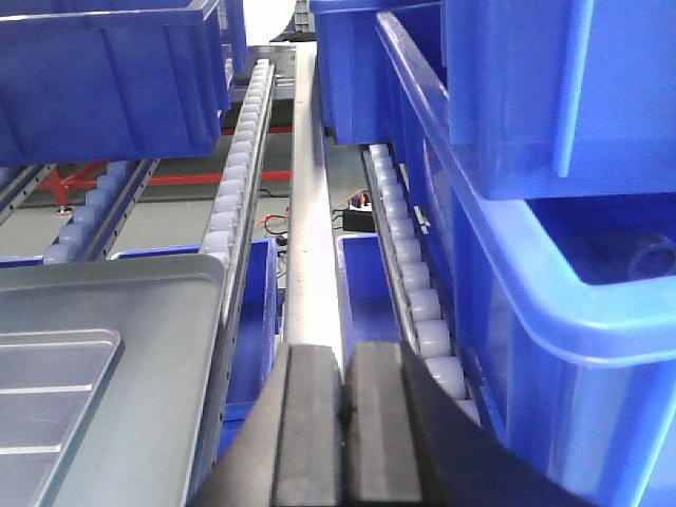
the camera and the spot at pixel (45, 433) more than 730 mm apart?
No.
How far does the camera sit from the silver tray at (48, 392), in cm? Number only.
34.4
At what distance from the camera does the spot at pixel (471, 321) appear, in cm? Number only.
33.3
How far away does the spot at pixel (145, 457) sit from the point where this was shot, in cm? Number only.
28.7
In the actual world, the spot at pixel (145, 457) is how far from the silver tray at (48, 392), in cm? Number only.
10.4
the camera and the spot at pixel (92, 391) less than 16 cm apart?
No.
